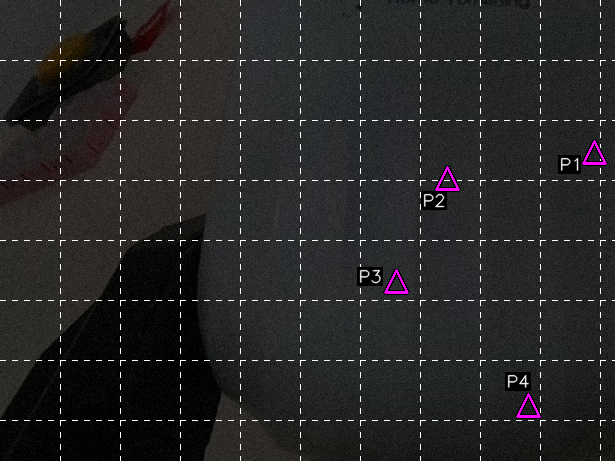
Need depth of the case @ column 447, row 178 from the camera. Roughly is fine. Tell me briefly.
Its depth is about 3 in.
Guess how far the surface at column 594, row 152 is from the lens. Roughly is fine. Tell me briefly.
3 in or so.
